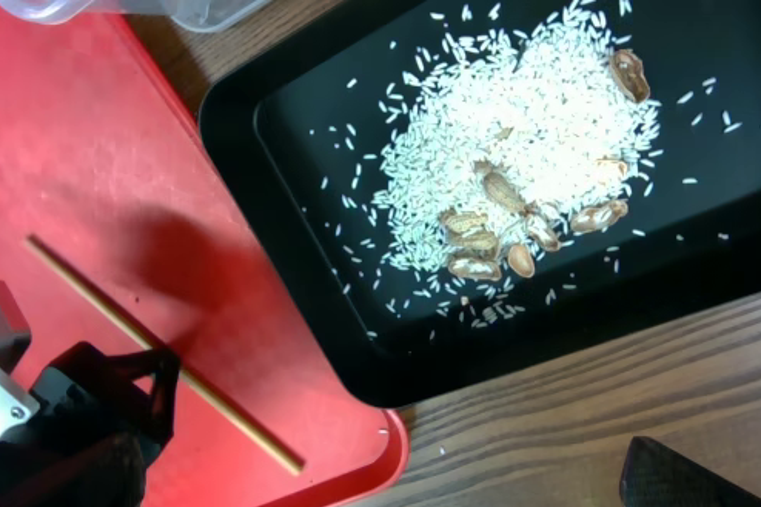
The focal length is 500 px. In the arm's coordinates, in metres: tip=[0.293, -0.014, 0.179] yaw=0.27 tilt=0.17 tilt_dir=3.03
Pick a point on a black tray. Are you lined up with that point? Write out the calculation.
Black tray: at (747, 40)
Going straight down, the gripper lands at: (438, 219)
Error right in the image ≈ 0.130 m
Error up in the image ≈ 0.085 m
Image right, in the arm's axes = (cos(yaw), sin(yaw)) = (cos(0.27), sin(0.27)) = (0.964, 0.267)
Image up, in the arm's axes = (-sin(yaw), cos(yaw)) = (-0.267, 0.964)
Move = error right × image right + error up × image up = 0.130 × (0.964, 0.267) + 0.085 × (-0.267, 0.964) = (0.103, 0.117) m
Target = tip + move = (0.293, -0.014) + (0.103, 0.117) = (0.396, 0.103) m
Length of the move = √(0.103² + 0.117²) = 0.156 m
Lined up (within 0.02 m)? 0.156 ≥ 0.02, so no
